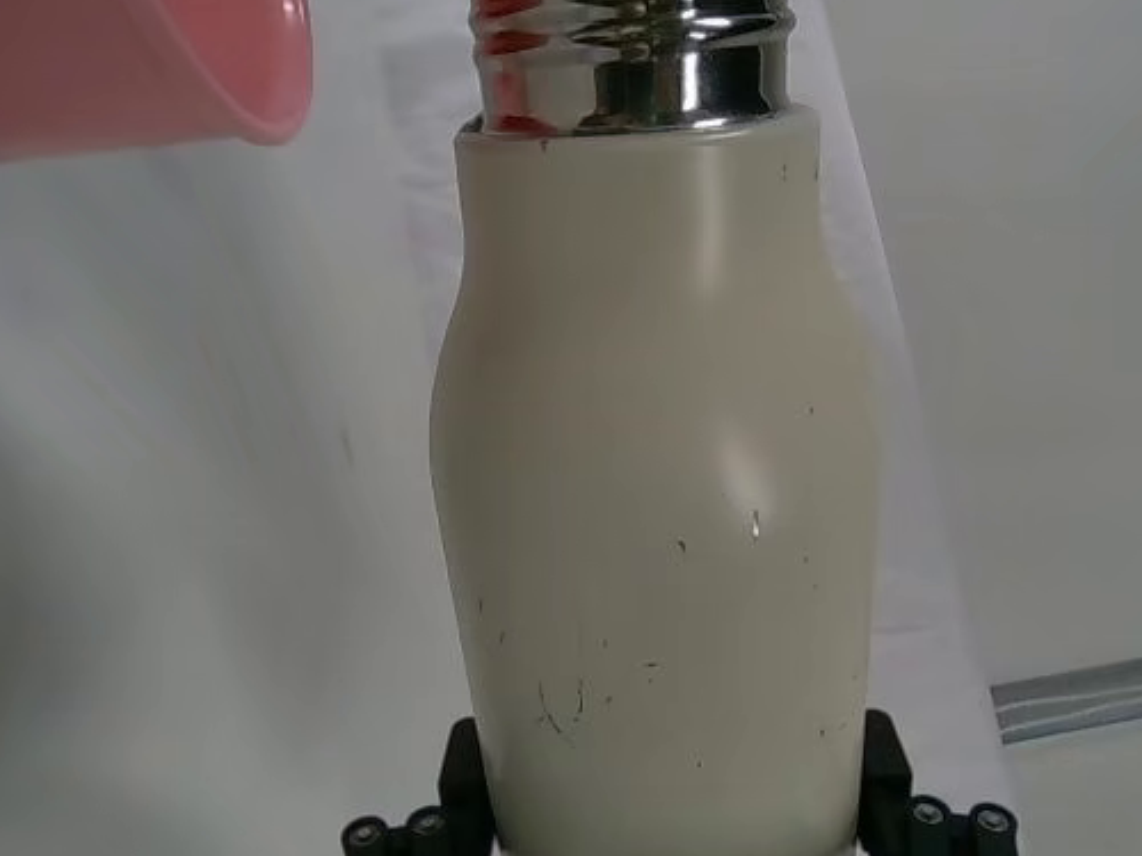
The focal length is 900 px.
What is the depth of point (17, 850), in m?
0.16
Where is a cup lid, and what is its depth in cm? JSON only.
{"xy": [131, 28], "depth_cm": 9.0}
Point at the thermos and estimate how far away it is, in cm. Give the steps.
Position in the image: (654, 510)
Endpoints: (432, 407), (875, 407)
Apparent size = 875 − 432 = 443 px
Real size ≈ 6.4 cm
Depth = focal length × real size ÷ apparent size = 900 × 6.4 ÷ 443 = 13.0 cm
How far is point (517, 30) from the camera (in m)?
0.11
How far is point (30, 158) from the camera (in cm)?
11.1
